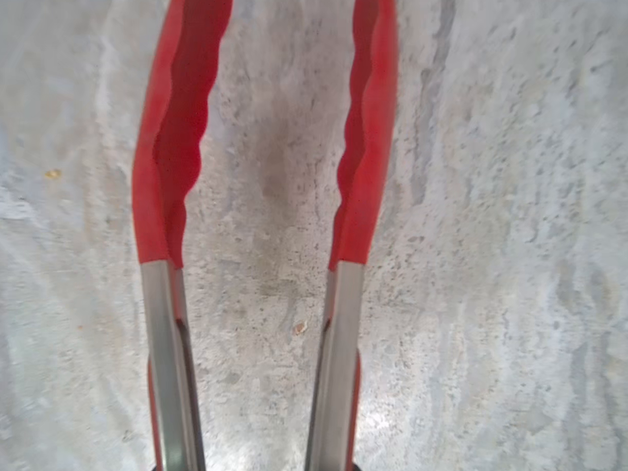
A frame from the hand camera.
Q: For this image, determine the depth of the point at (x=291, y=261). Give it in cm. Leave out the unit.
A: 13.4
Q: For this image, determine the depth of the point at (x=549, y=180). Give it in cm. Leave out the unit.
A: 14.6
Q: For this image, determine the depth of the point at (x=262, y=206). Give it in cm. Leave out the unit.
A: 13.3
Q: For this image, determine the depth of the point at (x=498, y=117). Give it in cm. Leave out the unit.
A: 14.4
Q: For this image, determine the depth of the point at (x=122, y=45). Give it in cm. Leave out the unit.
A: 12.6
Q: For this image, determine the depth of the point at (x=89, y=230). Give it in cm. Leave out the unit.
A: 12.4
